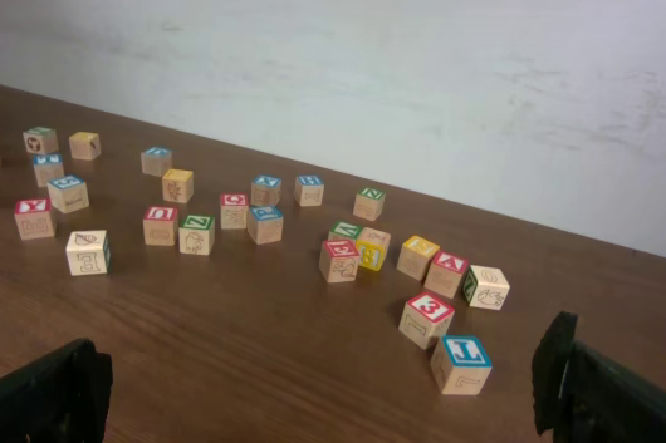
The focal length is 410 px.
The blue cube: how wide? 0.043 m.
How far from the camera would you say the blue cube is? 0.287 m.
